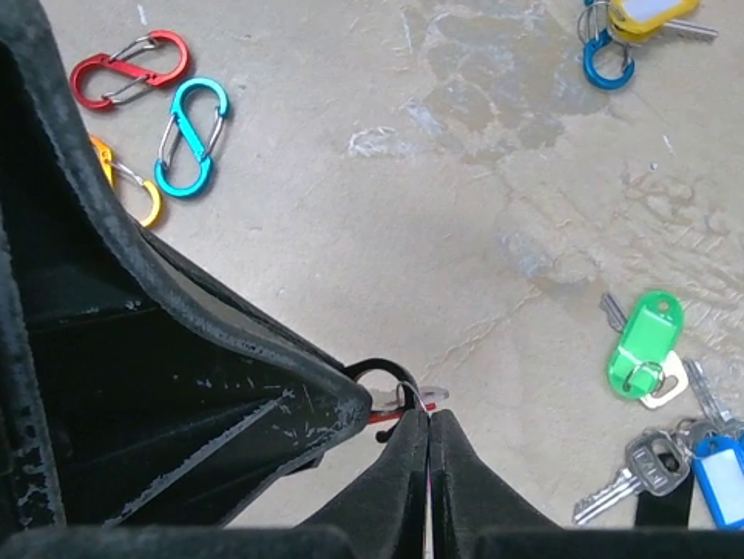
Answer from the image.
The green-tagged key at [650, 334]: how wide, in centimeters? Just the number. 2.1
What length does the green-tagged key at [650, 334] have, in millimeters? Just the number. 49
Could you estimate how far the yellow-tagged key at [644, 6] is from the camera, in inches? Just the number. 10.2
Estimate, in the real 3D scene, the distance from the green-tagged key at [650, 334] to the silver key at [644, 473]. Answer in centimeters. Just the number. 5.9
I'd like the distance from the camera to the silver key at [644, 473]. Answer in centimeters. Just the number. 25.4
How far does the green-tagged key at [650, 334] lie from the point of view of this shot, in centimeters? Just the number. 25.6
